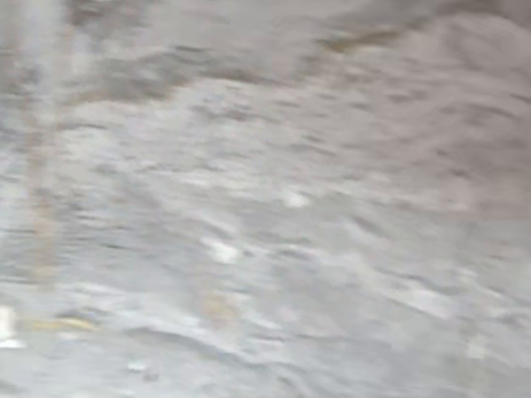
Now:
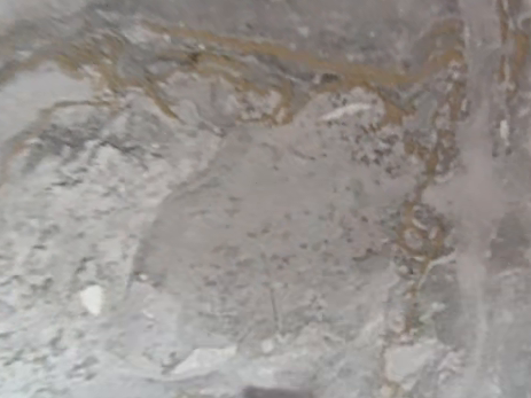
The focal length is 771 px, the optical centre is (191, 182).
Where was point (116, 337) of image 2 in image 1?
out of view
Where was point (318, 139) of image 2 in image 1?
out of view
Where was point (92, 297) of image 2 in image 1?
out of view
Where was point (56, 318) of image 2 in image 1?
out of view
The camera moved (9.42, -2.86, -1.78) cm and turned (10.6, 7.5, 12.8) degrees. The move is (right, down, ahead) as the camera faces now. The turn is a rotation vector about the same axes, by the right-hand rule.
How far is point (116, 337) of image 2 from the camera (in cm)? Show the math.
In image 1: out of view, so can't triangulate
Depth by eye ≈ 16.9 cm
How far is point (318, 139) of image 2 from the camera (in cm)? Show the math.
In image 1: out of view, so can't triangulate
Depth by eye ≈ 16.3 cm
